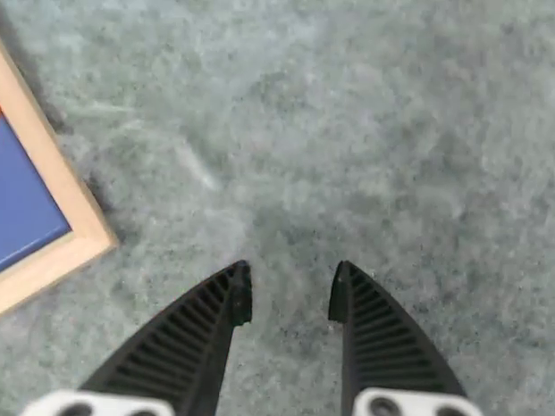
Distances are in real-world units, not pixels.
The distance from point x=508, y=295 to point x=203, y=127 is 5.3 in.
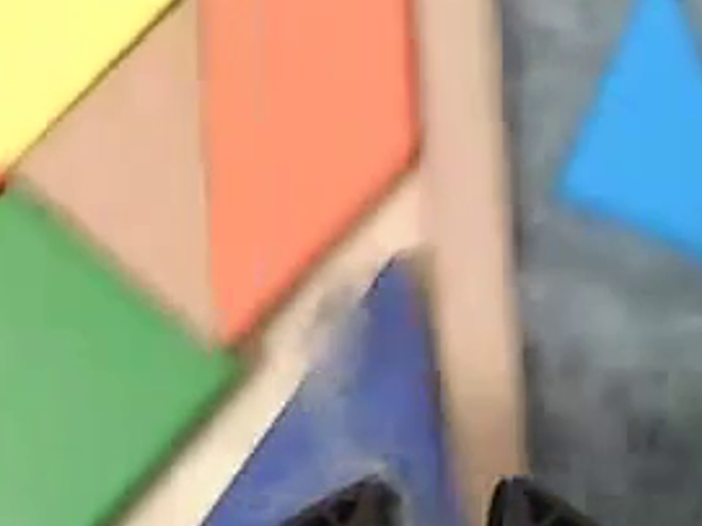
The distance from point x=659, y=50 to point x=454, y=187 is 1.3 in.
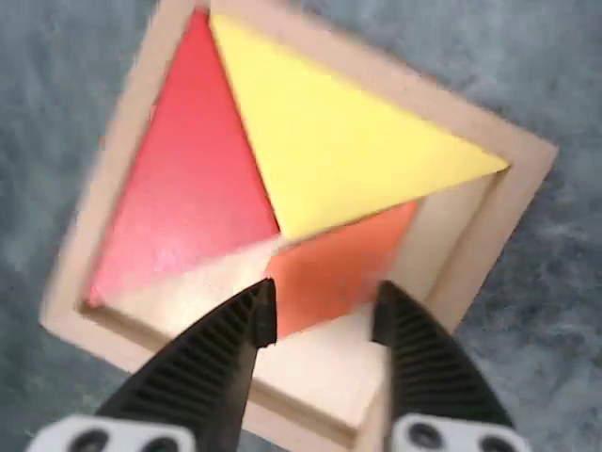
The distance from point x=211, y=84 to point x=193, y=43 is 0.5 in.
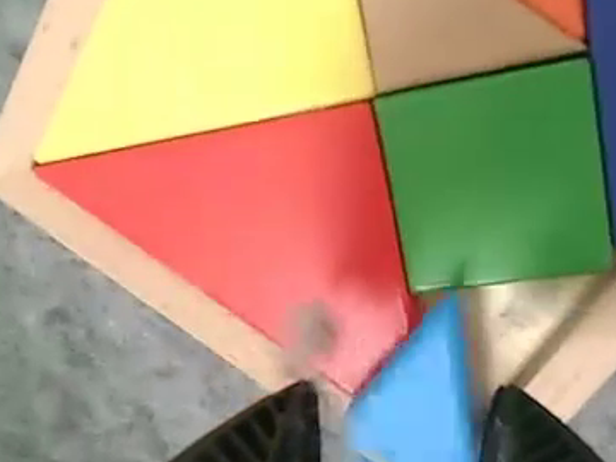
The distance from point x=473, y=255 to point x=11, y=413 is 4.9 in.
